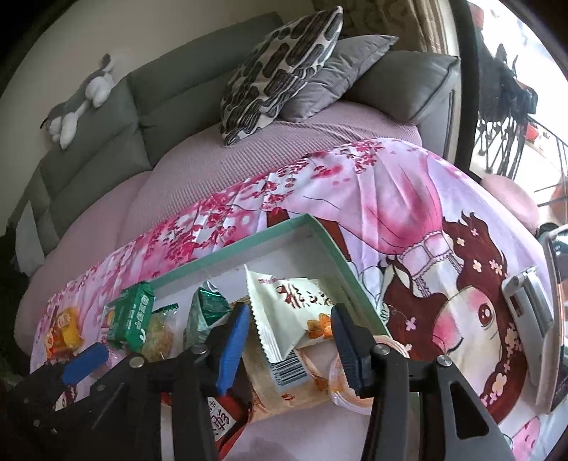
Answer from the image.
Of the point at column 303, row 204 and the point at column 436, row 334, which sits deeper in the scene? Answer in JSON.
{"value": "point at column 303, row 204"}
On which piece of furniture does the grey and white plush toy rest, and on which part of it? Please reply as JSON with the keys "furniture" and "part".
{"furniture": "sofa", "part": "top of the backrest"}
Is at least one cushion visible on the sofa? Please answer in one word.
Yes
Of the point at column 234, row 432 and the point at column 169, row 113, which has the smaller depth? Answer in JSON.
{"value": "point at column 234, row 432"}
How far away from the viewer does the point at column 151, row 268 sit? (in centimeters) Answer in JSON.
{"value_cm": 26.5}
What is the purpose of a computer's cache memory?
Cache memory stores frequently used data close to the processor so that it can be accessed more quickly.
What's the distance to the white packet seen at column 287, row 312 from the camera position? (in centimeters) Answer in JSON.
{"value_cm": 12.7}
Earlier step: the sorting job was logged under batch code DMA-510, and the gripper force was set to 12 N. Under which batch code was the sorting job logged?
Batch code DMA-510
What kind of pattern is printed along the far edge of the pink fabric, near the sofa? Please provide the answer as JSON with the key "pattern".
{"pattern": "floral"}
